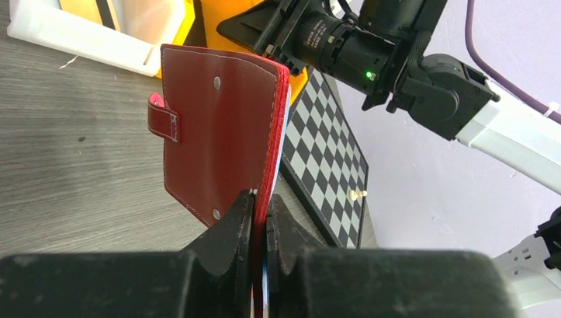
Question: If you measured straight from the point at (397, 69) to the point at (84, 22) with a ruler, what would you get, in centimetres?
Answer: Approx. 27.2 cm

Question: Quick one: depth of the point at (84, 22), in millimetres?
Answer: Approx. 244 mm

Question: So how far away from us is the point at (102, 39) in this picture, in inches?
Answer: Approx. 10.2 in

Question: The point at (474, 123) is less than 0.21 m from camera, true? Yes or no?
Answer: No

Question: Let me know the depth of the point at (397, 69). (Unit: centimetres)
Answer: Approx. 32.3 cm

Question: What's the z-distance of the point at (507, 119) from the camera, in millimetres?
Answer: Approx. 316 mm

